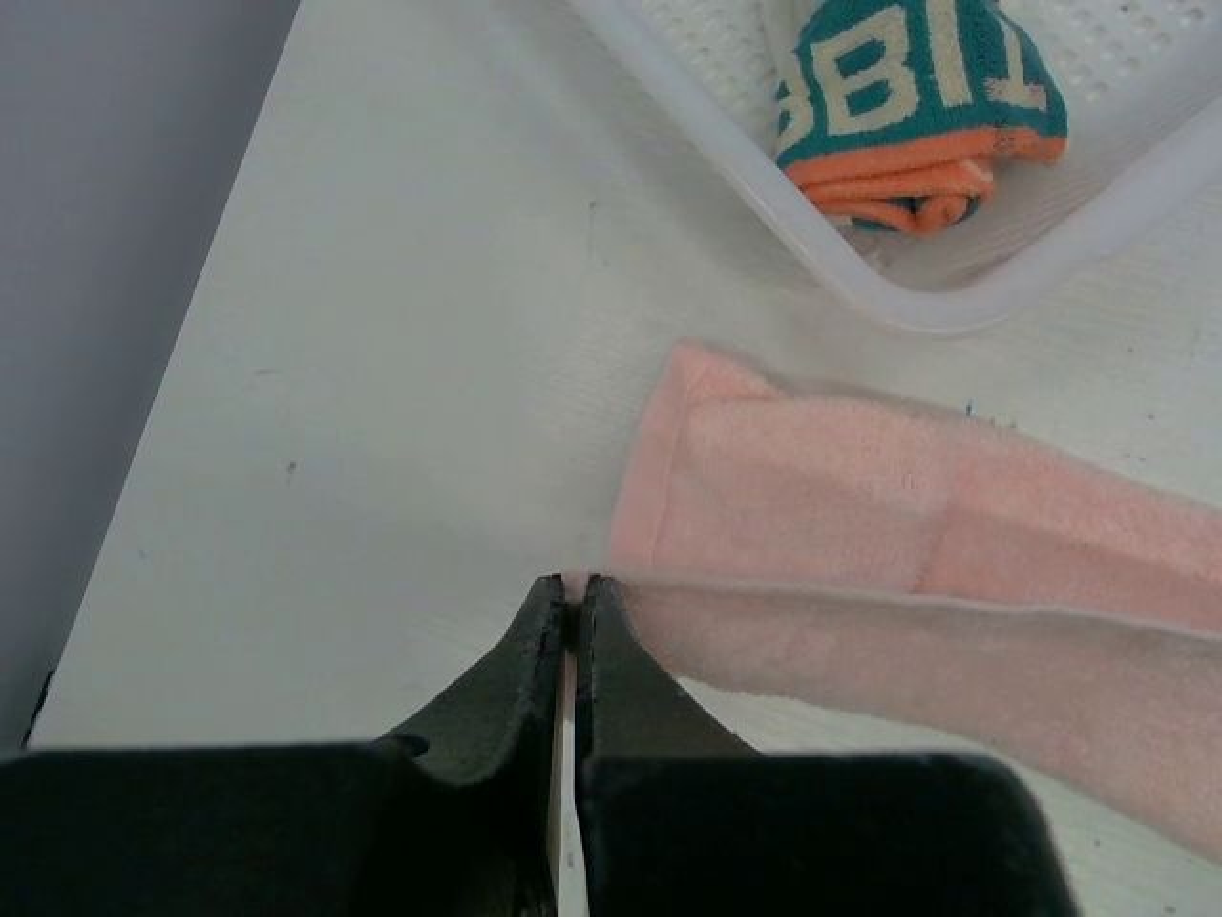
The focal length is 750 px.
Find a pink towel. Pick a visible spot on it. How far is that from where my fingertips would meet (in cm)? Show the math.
Where the fingertips would meet: pixel (582, 587), depth ≈ 14.8 cm
Pink towel: pixel (757, 482), depth ≈ 28.9 cm
Forward = object depth - fingertip depth = 28.9 - 14.8 = 14.1 cm
Right of the fingertips ≈ 6.0 cm
Down from the fingertips ≈ -1.8 cm
Total distance = √(forward² + right² + down²) = √(14.1² + 6.0² + (-1.8)²) = 15.4 cm
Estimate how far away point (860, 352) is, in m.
0.31
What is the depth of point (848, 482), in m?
0.28
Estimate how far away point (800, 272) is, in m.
0.32
